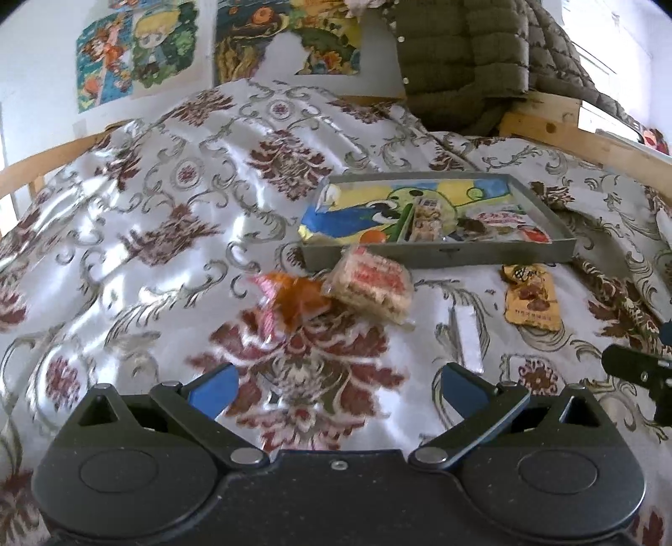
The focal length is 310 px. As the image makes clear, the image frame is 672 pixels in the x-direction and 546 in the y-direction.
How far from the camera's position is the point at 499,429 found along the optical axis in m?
0.068

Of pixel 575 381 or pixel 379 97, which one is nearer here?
pixel 575 381

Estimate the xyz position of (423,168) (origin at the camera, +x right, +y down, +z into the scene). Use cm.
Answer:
(17.6, -25.9, 61.8)

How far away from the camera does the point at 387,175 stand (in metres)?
0.540

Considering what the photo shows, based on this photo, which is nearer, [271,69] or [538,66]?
[538,66]

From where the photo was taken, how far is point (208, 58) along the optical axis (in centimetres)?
80.1

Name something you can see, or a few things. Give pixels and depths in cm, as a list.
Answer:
- yellow snack pouch (531, 300): 28.1 cm
- olive puffer jacket (462, 63): 63.0 cm
- orange wrapper (294, 300): 27.3 cm
- silver stick pack (466, 338): 26.0 cm
- grey tray (441, 257): 34.5 cm

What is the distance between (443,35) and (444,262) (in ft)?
2.379

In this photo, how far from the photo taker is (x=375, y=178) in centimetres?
55.0

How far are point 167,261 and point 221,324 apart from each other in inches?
6.05

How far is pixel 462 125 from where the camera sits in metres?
0.730

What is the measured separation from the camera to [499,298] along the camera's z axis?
29.2cm

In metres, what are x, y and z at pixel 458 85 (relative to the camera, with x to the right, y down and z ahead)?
(0.323, -0.561, 0.684)

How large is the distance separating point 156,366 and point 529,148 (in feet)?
2.289

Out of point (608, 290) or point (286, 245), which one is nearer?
point (608, 290)

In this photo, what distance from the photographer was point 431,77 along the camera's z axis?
71.8 centimetres

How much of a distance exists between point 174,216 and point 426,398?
0.461 metres

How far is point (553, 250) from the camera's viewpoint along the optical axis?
0.328 meters
